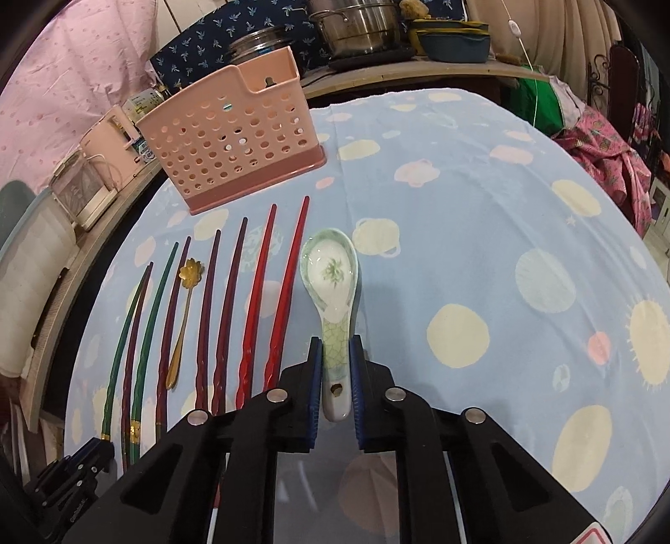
I want to know how far the point at (416, 287) is from the camera. In cm, please. Tell me briefly. The depth is 14.5 cm.
How far away does the point at (546, 180) sit from the point where this was shot in cm? Tell me briefly. About 16.4 cm from the camera.
what is the distance from camera to the point at (158, 232) minus the distance to the point at (302, 421)
In cm, please. Tell me briefly. I'd say 22.2 cm.
Estimate the camera's range to the point at (252, 201). In cm, please. Tell me briefly. It's about 25.7 cm away.
distance from camera to the point at (530, 401) in cm? Tell me briefly. Around 8.9 cm.
What distance separates the point at (445, 408) from the camera in cm? Tell me briefly. Looks like 10.3 cm.
